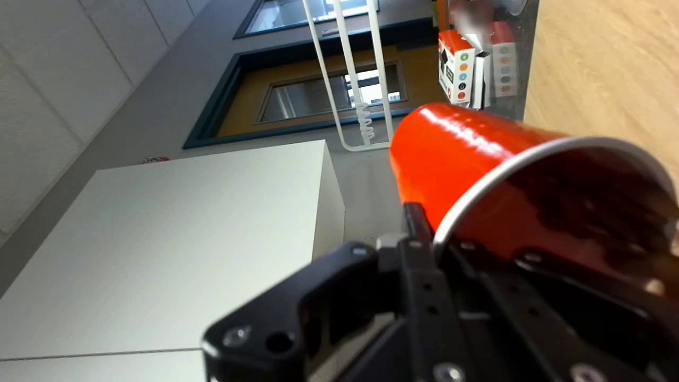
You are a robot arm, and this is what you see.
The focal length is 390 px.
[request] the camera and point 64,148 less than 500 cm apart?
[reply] Yes
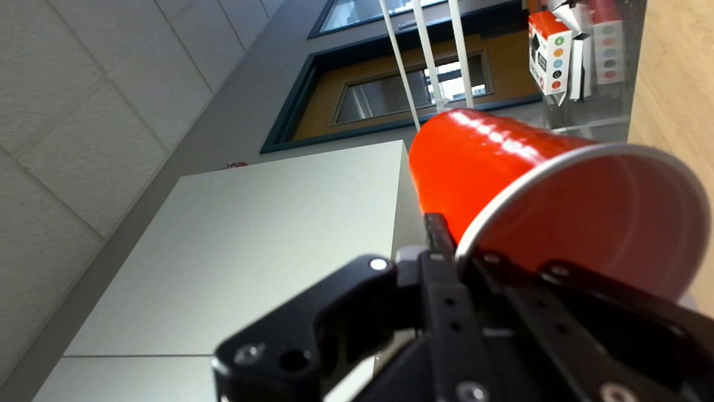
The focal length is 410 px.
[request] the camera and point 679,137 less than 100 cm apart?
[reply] Yes
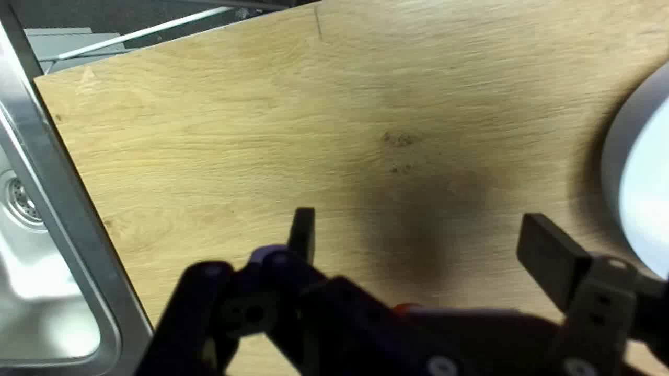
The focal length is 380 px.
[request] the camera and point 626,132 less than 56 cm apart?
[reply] Yes
